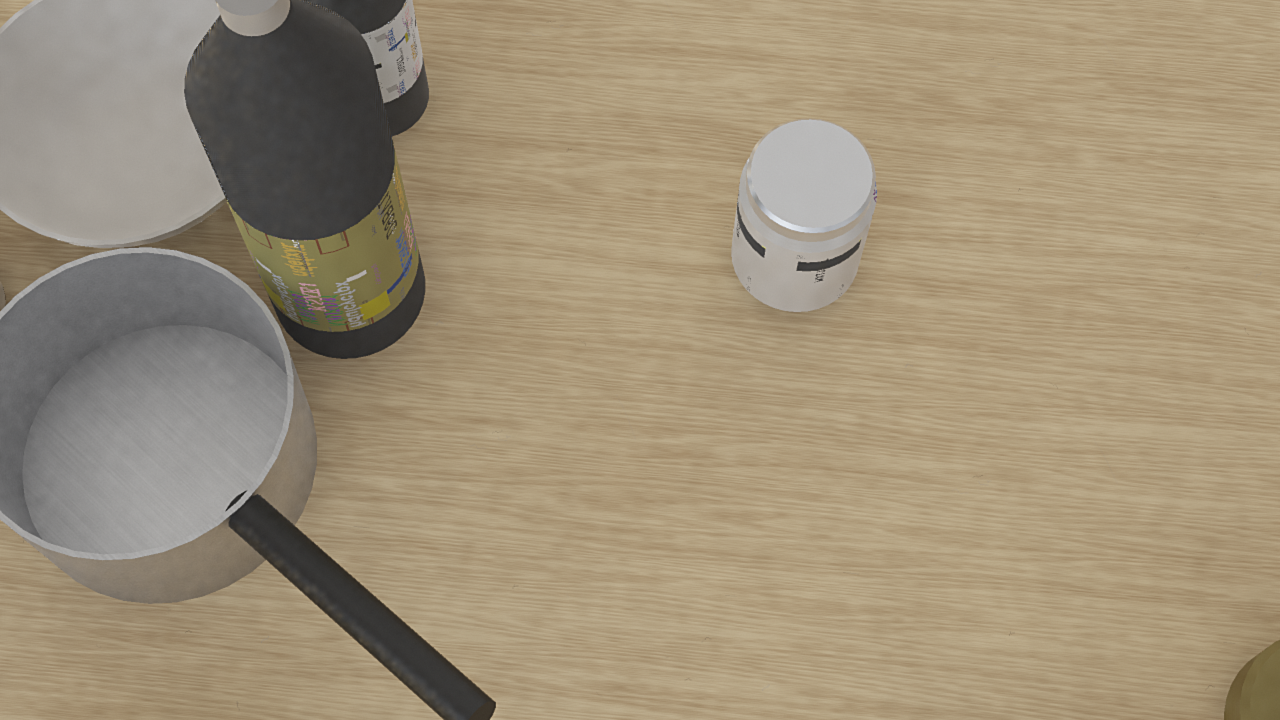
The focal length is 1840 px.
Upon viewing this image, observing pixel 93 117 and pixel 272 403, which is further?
pixel 93 117

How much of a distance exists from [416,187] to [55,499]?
271 mm

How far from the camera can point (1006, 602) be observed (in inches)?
39.33

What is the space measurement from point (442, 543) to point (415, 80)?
0.888 ft

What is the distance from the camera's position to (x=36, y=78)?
108.5cm

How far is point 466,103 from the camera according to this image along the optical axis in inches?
43.76

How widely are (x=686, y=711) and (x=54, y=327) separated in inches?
15.70

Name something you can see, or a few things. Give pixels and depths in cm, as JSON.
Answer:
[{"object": "bottle", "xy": [309, 171], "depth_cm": 84.4}, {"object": "bowl", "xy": [103, 121], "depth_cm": 110.0}]

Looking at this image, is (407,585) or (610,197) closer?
(407,585)

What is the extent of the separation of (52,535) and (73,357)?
0.334ft

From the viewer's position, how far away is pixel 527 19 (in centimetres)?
113.4

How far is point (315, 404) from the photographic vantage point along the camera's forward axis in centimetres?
103.8

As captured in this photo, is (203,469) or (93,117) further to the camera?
(93,117)

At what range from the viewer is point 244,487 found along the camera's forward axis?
101.5cm

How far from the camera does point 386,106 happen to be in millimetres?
1070

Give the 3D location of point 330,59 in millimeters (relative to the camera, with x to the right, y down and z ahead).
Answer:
(-138, -134, 821)

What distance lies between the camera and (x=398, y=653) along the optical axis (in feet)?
2.847

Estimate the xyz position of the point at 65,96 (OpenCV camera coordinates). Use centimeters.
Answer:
(-34.2, -15.7, 109.7)
